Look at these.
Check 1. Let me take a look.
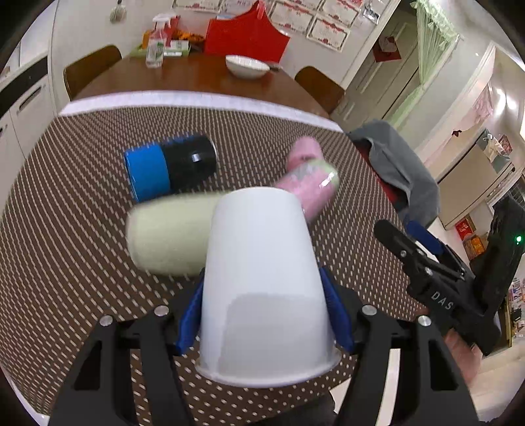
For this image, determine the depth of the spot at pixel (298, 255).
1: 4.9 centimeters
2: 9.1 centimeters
2

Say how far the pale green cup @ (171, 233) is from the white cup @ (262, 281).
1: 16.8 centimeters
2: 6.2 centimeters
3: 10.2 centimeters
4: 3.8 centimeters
3

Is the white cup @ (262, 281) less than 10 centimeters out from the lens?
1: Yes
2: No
1

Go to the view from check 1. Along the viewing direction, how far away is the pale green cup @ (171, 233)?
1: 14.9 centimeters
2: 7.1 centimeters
1

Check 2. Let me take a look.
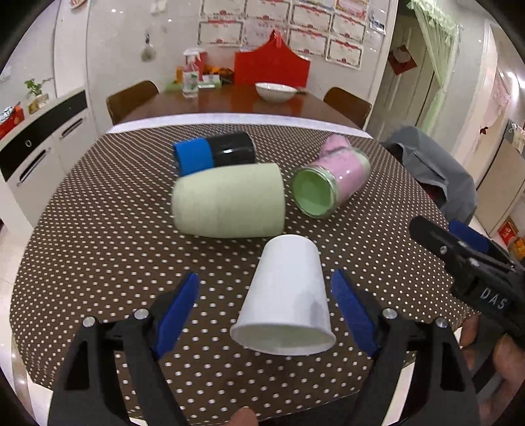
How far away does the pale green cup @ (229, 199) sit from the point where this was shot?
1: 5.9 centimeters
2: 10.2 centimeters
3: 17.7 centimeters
3

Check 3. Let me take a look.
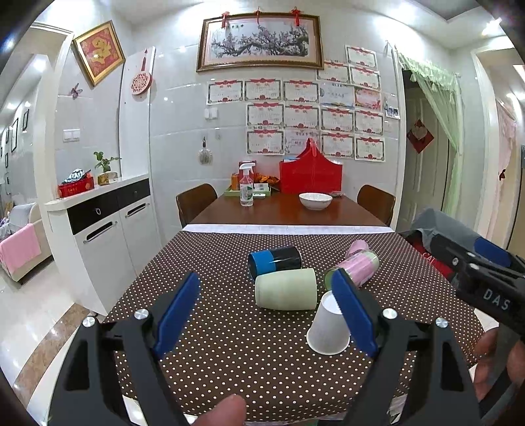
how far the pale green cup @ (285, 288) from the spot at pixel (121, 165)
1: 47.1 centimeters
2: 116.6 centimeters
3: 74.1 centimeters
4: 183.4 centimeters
4

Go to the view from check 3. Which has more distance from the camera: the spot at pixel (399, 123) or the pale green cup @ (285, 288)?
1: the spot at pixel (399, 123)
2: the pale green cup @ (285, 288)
1

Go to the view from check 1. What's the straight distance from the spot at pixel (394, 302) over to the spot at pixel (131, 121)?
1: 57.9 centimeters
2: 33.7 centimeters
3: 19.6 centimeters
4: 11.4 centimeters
1

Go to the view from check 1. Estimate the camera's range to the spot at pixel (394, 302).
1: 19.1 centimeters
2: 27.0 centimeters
2

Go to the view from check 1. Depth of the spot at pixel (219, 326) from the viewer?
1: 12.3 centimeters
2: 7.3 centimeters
2

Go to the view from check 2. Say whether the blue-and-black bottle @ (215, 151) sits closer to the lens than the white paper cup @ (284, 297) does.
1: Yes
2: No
2

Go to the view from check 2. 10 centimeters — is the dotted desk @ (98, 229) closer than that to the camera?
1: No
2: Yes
1

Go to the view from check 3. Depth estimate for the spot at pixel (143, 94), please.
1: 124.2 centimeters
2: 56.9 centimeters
1

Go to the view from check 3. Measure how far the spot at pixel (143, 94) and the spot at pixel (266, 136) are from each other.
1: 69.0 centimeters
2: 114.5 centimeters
2

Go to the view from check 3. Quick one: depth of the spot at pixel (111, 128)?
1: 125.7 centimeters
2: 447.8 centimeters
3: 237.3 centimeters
1

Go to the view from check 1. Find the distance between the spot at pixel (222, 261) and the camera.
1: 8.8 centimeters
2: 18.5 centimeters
1

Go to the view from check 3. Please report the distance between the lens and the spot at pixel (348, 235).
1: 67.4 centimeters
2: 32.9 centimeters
1

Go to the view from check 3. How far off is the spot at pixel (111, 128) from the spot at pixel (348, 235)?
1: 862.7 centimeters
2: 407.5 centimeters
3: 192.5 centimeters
3

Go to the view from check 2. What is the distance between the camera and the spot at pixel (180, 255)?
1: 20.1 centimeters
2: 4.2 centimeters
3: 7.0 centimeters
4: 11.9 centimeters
1

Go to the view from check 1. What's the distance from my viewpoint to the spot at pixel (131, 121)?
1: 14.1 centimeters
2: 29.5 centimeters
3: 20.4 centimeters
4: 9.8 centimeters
2

